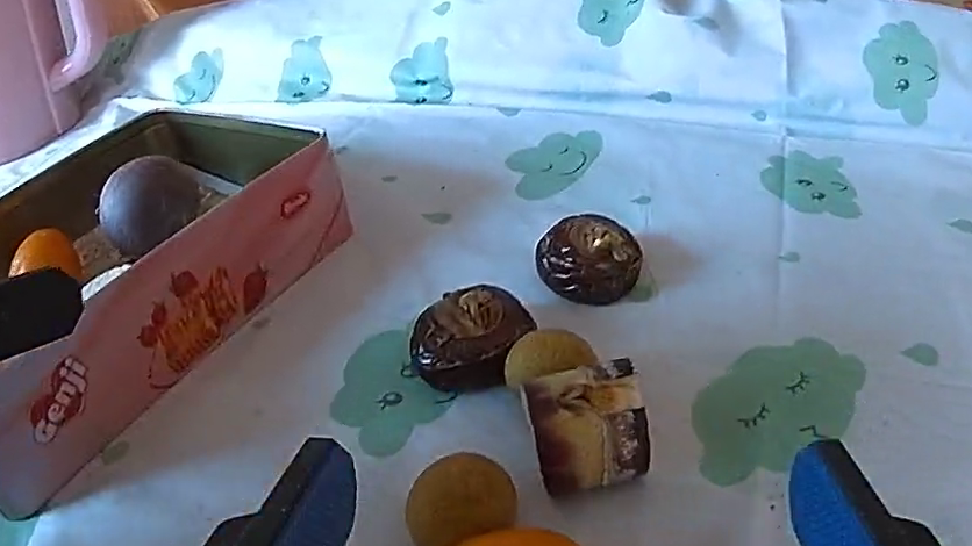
Q: If the image were flipped top to bottom before planning, on which side, left or right, would the pink kettle appear?
A: left
Q: Which of the round brown cake-like puck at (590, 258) or the pink kettle could the wrist camera touch with a shorter straight move?
A: the round brown cake-like puck
Q: If this image were projected onto a see-through screen, is the pink kettle on the right or left for viewers behind the screen?
A: right
Q: Reading the picture upward from its lower edge, which comes last, the round brown cake-like puck or the pink kettle?
A: the pink kettle
Q: If this image loads line by line from the top down, which of the pink kettle or the round brown cake-like puck appears on screen first?
A: the pink kettle
